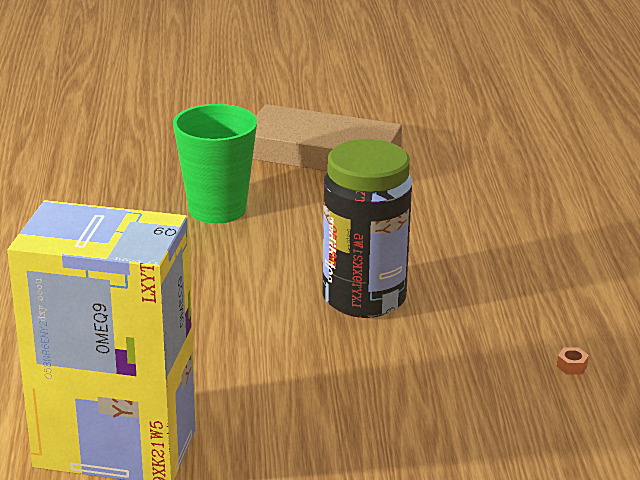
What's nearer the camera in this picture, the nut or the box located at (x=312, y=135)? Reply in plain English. It's the nut.
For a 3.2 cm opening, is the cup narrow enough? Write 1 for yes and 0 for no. 0
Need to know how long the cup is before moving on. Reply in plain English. It's 10.1 cm long.
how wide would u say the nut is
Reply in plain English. I'd estimate 2.1 cm.
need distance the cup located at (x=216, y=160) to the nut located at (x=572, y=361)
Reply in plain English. About 33.6 cm.
